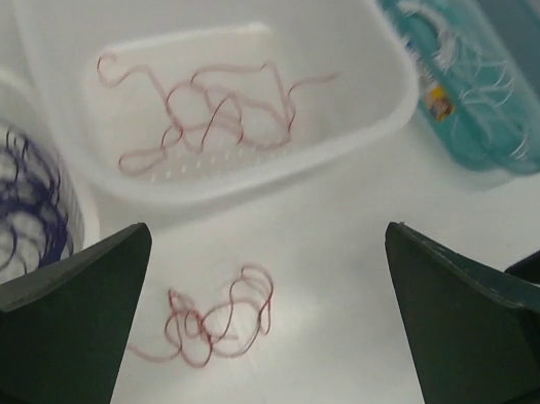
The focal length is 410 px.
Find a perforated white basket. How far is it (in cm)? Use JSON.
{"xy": [171, 3], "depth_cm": 47.7}
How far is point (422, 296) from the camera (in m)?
0.115
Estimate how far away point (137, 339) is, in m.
0.390
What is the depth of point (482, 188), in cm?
57.4
